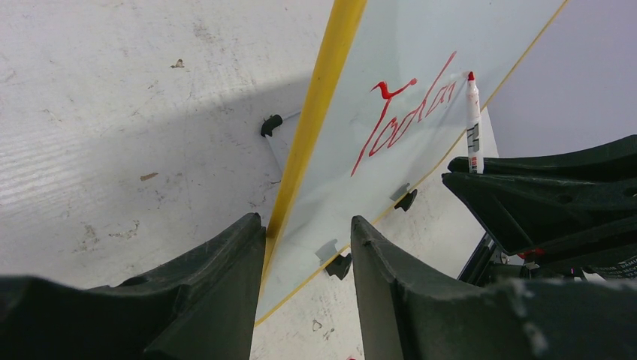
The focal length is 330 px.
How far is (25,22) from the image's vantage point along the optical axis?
193 mm

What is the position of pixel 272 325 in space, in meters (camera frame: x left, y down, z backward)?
(0.040, 0.129, -0.294)

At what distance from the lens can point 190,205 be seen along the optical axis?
25.2 centimetres

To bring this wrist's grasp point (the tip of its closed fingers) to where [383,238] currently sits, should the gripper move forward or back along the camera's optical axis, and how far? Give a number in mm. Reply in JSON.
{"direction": "back", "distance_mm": 42}

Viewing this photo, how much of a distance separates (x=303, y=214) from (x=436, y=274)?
0.261ft

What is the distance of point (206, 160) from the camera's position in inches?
10.37

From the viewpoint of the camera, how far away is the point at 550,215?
22.9 centimetres

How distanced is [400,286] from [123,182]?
0.709 ft

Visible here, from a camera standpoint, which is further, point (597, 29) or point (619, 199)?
point (597, 29)

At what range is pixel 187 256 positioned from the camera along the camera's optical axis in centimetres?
9.4

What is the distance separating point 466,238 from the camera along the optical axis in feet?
1.924

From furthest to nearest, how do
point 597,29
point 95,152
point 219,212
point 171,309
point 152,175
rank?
point 597,29 → point 219,212 → point 152,175 → point 95,152 → point 171,309

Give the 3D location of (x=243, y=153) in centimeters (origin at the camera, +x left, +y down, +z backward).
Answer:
(6.4, -2.7, -28.7)

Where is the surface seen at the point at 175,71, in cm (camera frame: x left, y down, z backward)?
(11.0, -8.8, -25.1)

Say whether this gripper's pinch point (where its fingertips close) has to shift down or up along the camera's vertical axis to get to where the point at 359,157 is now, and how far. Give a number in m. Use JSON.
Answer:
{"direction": "up", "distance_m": 0.030}

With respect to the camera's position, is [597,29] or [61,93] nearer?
[61,93]

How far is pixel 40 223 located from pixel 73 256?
0.089 ft

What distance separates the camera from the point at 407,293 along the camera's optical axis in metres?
0.060

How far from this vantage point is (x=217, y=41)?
278 millimetres

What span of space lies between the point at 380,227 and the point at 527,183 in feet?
0.658

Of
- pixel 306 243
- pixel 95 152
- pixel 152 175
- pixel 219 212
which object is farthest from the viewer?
pixel 219 212

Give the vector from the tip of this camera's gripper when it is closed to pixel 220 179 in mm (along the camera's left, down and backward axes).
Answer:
(75, -21, -121)

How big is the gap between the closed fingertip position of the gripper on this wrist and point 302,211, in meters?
0.005

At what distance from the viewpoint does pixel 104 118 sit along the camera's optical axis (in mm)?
216

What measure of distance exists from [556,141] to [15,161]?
0.903 meters

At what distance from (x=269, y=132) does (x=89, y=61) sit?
0.145 m

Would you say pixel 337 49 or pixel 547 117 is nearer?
pixel 337 49
